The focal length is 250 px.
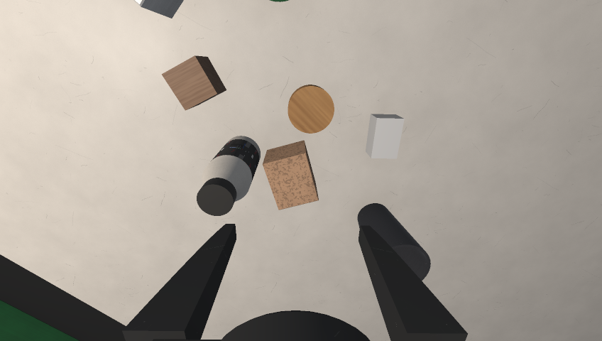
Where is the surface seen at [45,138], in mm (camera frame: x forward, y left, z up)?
(299, 310, 38)

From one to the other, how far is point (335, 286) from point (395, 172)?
217 mm

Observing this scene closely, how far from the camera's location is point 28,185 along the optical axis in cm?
32.3

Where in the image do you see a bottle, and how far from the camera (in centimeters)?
(228, 175), 21.7 centimeters

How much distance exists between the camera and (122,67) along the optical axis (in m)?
0.270

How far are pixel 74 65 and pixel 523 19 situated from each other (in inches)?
19.08

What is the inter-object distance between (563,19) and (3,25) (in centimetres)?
58.5

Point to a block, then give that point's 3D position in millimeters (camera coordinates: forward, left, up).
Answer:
[384, 136], at (282, -96, 39)

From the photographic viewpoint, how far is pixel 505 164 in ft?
1.078

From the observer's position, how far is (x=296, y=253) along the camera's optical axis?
14.89 inches

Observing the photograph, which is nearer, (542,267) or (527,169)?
(527,169)

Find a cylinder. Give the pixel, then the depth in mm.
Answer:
(310, 109), 272 mm

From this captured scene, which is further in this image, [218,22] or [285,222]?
[285,222]

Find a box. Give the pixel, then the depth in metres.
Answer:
(290, 175), 0.271 metres

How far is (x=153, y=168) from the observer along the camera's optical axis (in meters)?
0.317

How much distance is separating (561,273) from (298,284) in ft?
1.435

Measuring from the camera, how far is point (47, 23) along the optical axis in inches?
9.93

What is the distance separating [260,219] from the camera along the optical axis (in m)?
0.352

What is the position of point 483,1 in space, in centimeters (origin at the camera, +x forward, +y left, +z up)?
(25.5, -18.8, 17.5)

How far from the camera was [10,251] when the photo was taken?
363mm

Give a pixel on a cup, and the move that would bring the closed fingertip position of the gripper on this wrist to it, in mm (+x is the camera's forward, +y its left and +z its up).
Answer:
(396, 237), offset (92, -105, -29)

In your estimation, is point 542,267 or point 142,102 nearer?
point 142,102
